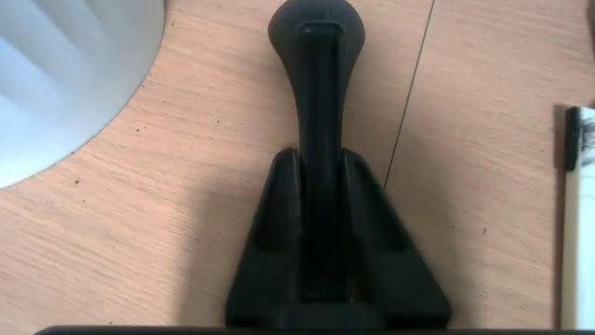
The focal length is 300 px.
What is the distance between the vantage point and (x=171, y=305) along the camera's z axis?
13.8 cm

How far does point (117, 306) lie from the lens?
137mm

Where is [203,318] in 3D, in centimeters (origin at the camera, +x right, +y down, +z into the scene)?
(-4.3, 6.9, 13.7)

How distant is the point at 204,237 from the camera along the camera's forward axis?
14.6 centimetres

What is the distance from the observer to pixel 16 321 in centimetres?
13.7

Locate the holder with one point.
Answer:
[56, 75]

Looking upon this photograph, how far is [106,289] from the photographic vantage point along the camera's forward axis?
5.49 inches

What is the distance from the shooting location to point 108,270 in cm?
14.3

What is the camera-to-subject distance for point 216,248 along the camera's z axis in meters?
0.15

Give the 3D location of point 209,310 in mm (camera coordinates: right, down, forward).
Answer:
(-41, 66, 138)

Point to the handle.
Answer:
(311, 56)

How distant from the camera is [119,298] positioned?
138 millimetres

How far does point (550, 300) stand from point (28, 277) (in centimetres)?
24.1
